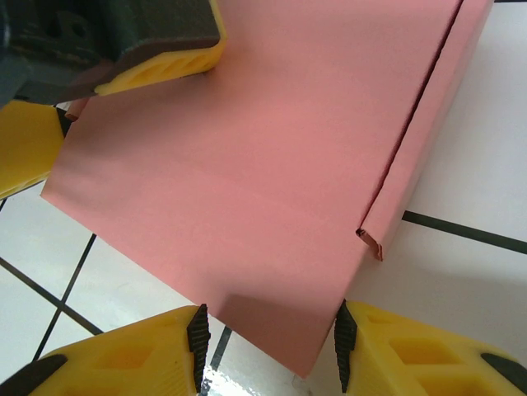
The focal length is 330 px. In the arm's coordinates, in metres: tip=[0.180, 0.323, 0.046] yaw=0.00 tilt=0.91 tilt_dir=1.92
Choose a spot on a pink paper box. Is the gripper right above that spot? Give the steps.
Pink paper box: at (236, 177)
Spot straight below the gripper: (270, 321)
Gap right in the image ≈ -0.008 m
Gap up in the image ≈ 0.044 m
Image right, in the arm's axes = (cos(yaw), sin(yaw)) = (cos(0.00), sin(0.00)) = (1.000, 0.000)
Image up, in the arm's axes = (-sin(yaw), cos(yaw)) = (0.000, 1.000)
Move = gap right × image right + gap up × image up = -0.008 × (1.000, 0.000) + 0.044 × (0.000, 1.000) = (-0.008, 0.044) m
Goal = tip + move = (0.180, 0.323) + (-0.008, 0.044) = (0.172, 0.367) m
Distance to move = √((-0.008)² + 0.044²) = 0.045 m
Lined up (within 0.02 m)? 0.045 ≥ 0.02, so no
